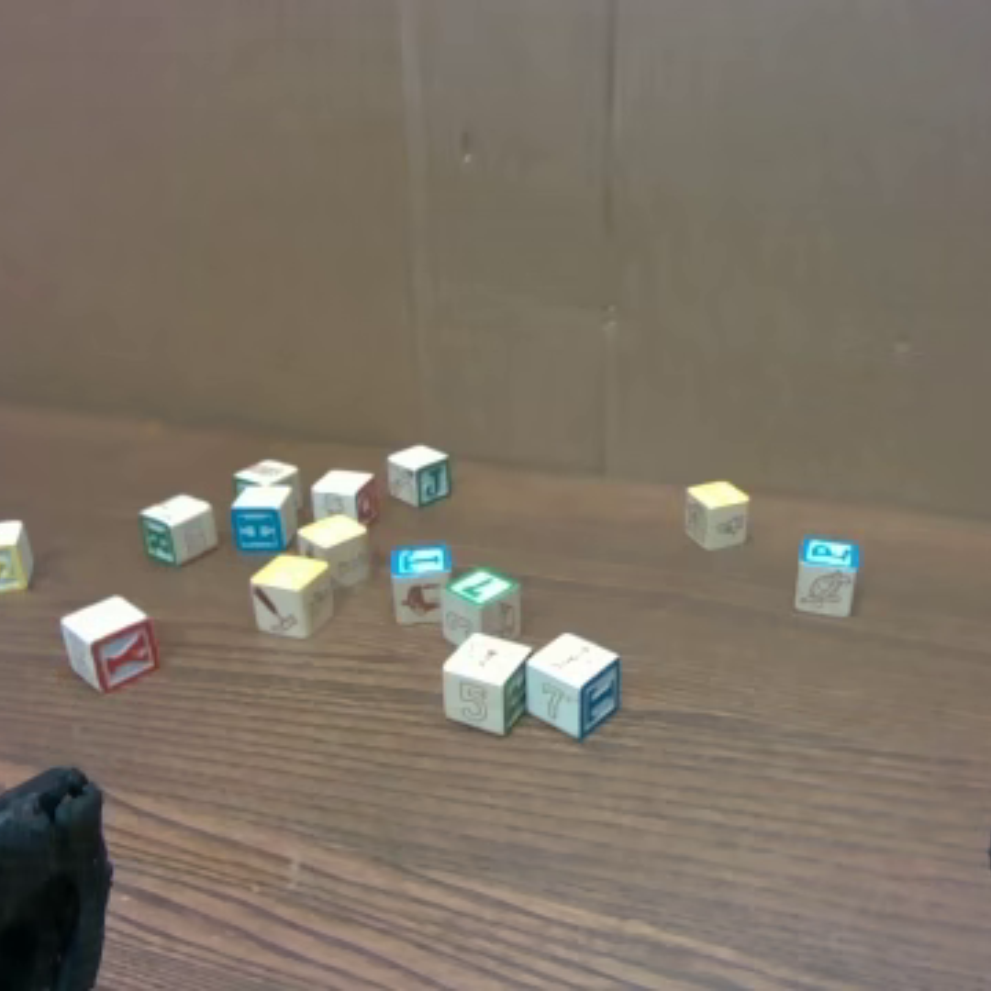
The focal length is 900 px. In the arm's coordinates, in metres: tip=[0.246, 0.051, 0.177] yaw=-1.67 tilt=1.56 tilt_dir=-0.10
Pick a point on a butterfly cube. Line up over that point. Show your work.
Butterfly cube: at (111, 631)
Going straight down, the gripper lands: below the picture
Error right in the picture ≈ -0.214 m
Error up in the picture ≈ 0.276 m
Picture right, in the arm's axes = (cos(yaw), sin(yaw)) = (cos(-1.67), sin(-1.67)) = (-0.099, -0.995)
Picture up, in the arm's axes = (-sin(yaw), cos(yaw)) = (0.995, -0.099)
Move = error right × picture right + error up × picture up = -0.214 × (-0.099, -0.995) + 0.276 × (0.995, -0.099) = (0.296, 0.186) m
Goal = tip + move = (0.246, 0.051) + (0.296, 0.186) = (0.542, 0.237) m
Length of the move = √(0.296² + 0.186²) = 0.350 m
Lined up before moving (within 0.02 m)? 0.350 ≥ 0.02, so no
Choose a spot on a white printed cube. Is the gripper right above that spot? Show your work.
White printed cube: at (483, 670)
Going straight down, the gripper lands: below the picture
Error right in the picture ≈ -0.038 m
Error up in the picture ≈ 0.251 m
Picture right, in the arm's axes = (cos(yaw), sin(yaw)) = (cos(-1.67), sin(-1.67)) = (-0.099, -0.995)
Picture up, in the arm's axes = (-sin(yaw), cos(yaw)) = (0.995, -0.099)
Move = error right × picture right + error up × picture up = -0.038 × (-0.099, -0.995) + 0.251 × (0.995, -0.099) = (0.254, 0.013) m
Goal = tip + move = (0.246, 0.051) + (0.254, 0.013) = (0.500, 0.064) m
Length of the move = √(0.254² + 0.013²) = 0.254 m
Lined up (within 0.02 m)? 0.254 ≥ 0.02, so no
